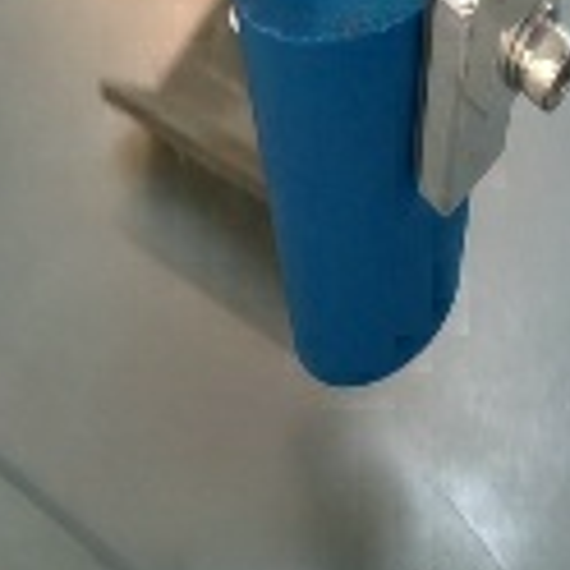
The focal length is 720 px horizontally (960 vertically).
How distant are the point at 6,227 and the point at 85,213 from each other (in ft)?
0.120

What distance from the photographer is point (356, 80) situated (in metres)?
0.117

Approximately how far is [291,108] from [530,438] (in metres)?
0.199

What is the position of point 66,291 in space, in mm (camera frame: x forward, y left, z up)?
(330, 97, -2)

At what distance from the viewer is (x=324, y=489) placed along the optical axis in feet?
0.939

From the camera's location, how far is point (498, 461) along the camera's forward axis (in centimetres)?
28.2

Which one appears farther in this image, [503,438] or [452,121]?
[503,438]

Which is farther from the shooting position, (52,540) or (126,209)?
(126,209)

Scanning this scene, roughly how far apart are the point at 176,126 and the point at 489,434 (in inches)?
6.44

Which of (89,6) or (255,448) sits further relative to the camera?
(89,6)

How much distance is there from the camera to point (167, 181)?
0.347 m

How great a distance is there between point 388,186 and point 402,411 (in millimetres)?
168

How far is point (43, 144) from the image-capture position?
1.186 feet

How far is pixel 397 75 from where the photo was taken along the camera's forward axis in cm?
11.9

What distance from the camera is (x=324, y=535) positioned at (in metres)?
0.280

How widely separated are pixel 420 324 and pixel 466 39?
3.00 inches

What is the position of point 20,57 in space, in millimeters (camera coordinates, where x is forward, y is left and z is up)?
(384, 138, 90)

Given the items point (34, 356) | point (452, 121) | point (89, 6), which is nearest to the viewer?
point (452, 121)

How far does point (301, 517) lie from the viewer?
283mm

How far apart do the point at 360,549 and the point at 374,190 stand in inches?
6.54

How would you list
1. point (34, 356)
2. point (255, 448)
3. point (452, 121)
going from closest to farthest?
point (452, 121)
point (255, 448)
point (34, 356)

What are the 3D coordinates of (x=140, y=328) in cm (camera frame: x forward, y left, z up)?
(31.9, 6.2, -1.4)

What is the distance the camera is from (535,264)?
1.023 feet
